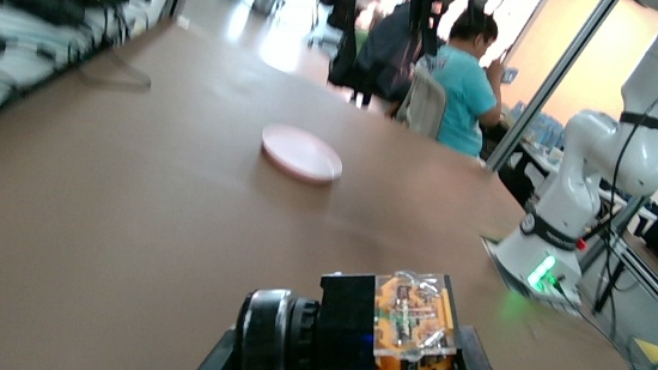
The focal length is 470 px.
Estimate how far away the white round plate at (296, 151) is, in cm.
99.9
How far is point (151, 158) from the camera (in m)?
0.74
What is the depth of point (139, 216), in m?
0.62
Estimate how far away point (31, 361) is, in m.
0.40
